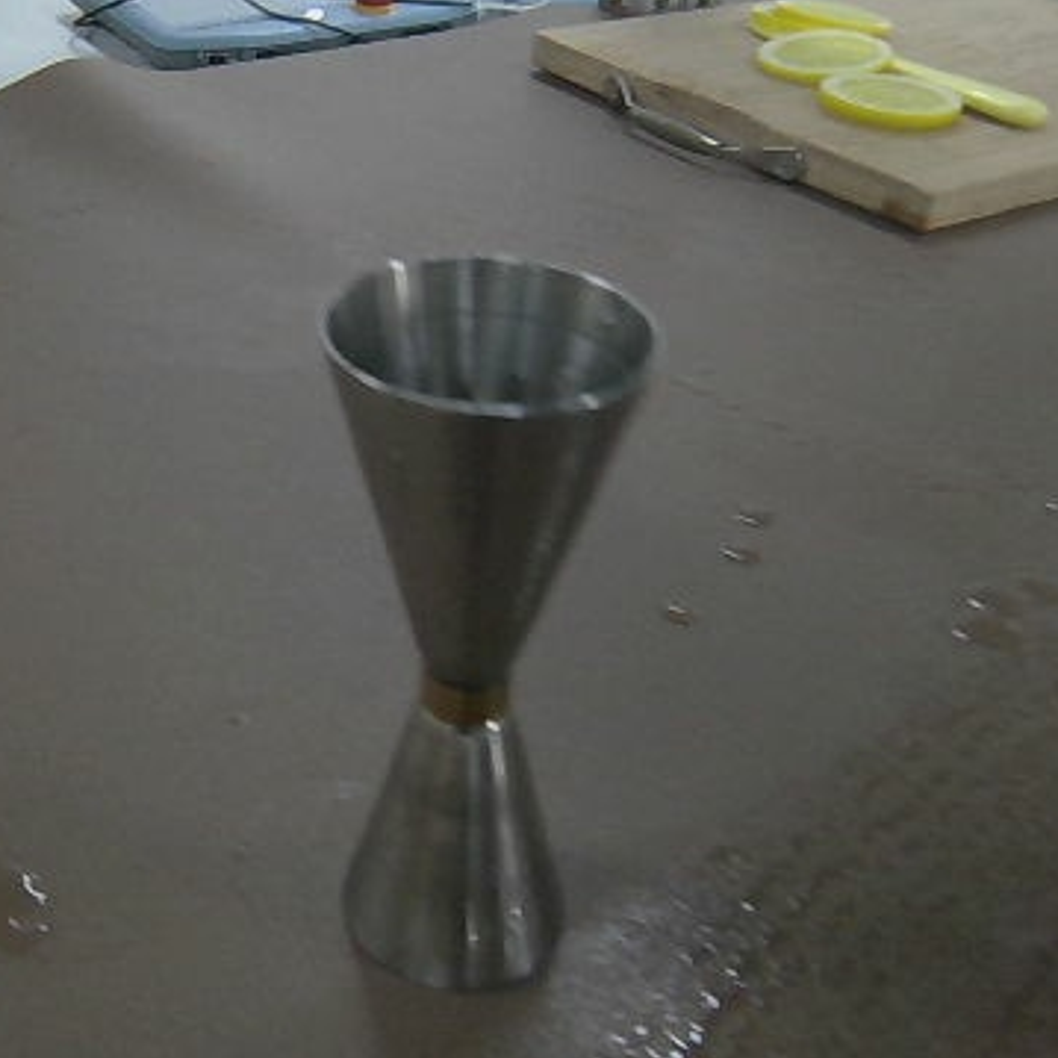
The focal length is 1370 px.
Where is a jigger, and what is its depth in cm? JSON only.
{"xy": [493, 372], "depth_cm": 20.5}
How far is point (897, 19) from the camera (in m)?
0.71
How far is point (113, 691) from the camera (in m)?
0.30
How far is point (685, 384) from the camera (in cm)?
41.9
